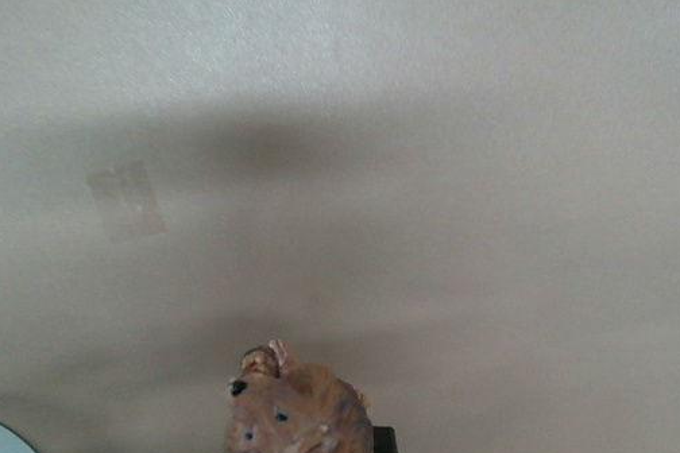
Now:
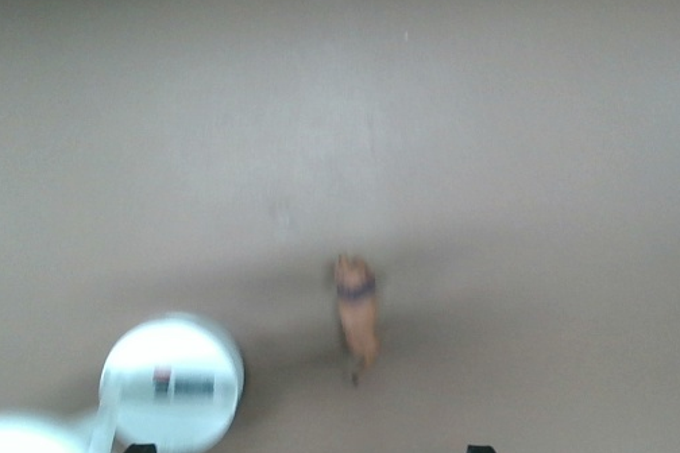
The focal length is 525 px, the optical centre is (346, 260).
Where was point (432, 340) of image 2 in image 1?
[430, 438]
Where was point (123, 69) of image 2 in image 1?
out of view
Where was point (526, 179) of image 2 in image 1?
[648, 146]
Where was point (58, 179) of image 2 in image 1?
out of view
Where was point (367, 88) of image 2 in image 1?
out of view
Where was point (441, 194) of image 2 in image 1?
[478, 168]
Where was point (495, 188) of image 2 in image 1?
[586, 160]
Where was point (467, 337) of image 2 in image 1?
[493, 432]
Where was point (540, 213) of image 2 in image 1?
[660, 215]
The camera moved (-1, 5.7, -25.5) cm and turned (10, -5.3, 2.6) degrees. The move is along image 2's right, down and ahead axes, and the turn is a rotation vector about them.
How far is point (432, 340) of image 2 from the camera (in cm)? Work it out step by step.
In image 1: (430, 438)
Lens distortion: small
Corrected for the turn = (430, 438) rotated by (-10, 5.3, -2.6) degrees = (501, 547)
Shift in y = 547 - 340 = 207 px
Pixels from centre = 547 - 260 = 287 px
Depth = (focal length * move down - pixels from centre * move ahead) / shift = (525 * 5.7 - 287 * (-25.5)) / 207 = (2992.5 - (-7318.5)) / 207 = 10311 / 207 = 49.8 cm
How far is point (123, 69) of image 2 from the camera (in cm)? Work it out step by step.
In image 1: out of view, so can't triangulate
Estimated depth: about 44.9 cm
